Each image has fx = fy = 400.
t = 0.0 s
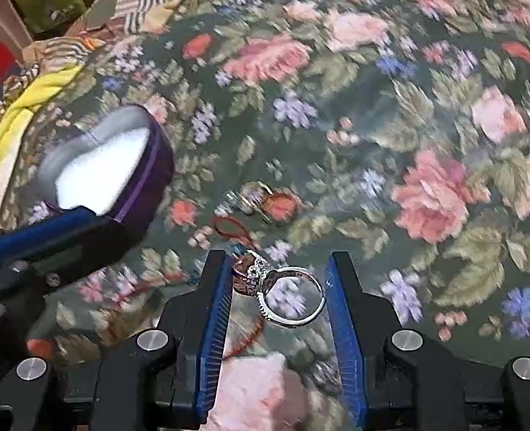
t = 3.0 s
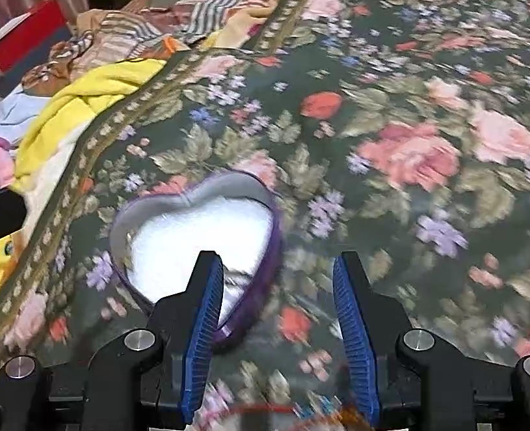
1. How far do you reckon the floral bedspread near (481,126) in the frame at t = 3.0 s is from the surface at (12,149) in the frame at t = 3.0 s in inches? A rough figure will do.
~26 in
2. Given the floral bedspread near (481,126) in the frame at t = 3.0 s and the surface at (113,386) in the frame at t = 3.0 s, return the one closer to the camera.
the surface at (113,386) in the frame at t = 3.0 s
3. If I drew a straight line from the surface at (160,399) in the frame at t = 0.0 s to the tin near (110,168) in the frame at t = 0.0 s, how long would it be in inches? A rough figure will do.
~8 in
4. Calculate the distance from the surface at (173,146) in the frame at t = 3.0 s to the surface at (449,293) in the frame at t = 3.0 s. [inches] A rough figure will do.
~8 in
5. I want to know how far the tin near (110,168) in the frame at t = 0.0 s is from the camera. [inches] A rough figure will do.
~10 in
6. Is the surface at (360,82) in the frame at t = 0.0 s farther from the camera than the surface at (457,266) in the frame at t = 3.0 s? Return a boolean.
true
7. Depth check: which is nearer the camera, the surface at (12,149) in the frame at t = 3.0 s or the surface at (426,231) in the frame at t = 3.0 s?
the surface at (426,231) in the frame at t = 3.0 s
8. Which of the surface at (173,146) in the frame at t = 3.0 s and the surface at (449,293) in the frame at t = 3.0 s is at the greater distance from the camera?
the surface at (173,146) in the frame at t = 3.0 s
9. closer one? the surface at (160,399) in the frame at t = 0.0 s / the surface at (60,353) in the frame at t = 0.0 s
the surface at (160,399) in the frame at t = 0.0 s
